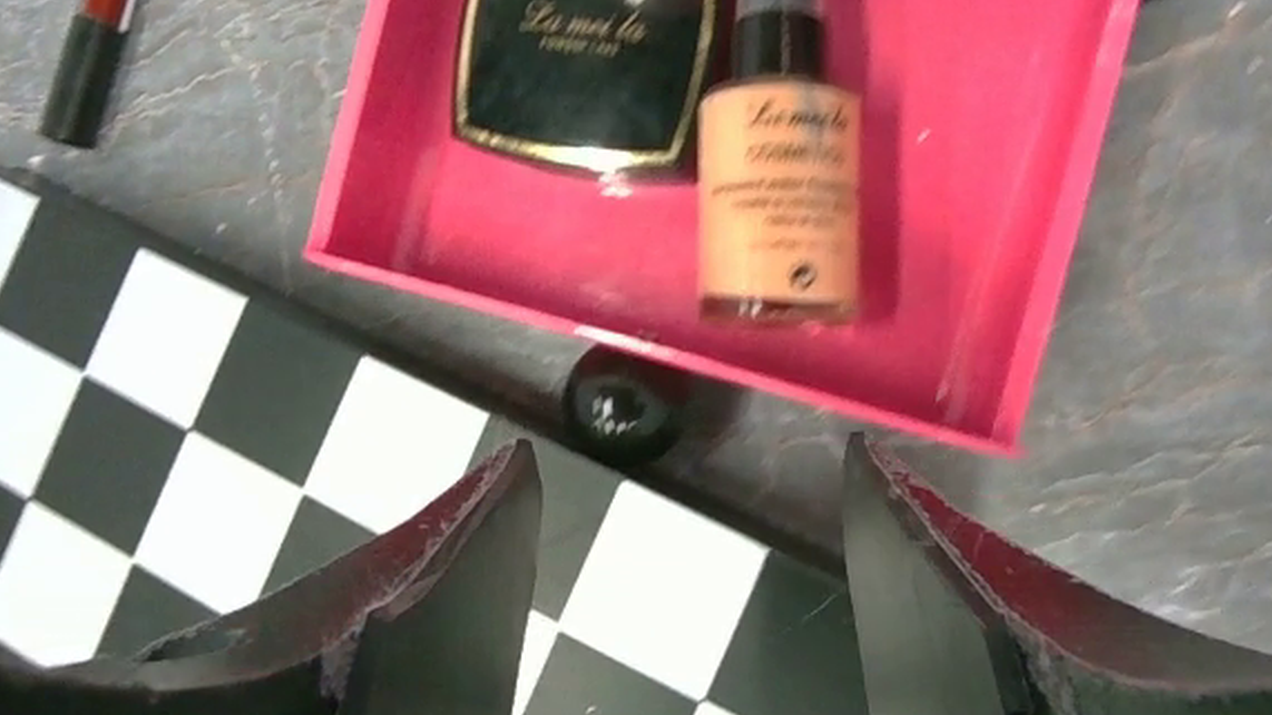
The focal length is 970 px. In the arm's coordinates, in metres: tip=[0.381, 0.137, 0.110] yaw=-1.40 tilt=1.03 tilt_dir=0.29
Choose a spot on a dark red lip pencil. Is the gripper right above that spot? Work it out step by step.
Dark red lip pencil: at (103, 18)
Spot straight below the gripper: (767, 470)
Error right in the picture ≈ -0.198 m
Error up in the picture ≈ 0.135 m
Picture right, in the arm's axes = (cos(yaw), sin(yaw)) = (cos(-1.40), sin(-1.40)) = (0.170, -0.985)
Picture up, in the arm's axes = (-sin(yaw), cos(yaw)) = (0.985, 0.170)
Move = error right · picture right + error up · picture up = -0.198 · (0.170, -0.985) + 0.135 · (0.985, 0.170) = (0.099, 0.218) m
Goal = tip + move = (0.381, 0.137) + (0.099, 0.218) = (0.480, 0.355) m
Length of the move = √(0.099² + 0.218²) = 0.239 m
Lined up (within 0.02 m)? 0.239 ≥ 0.02, so no
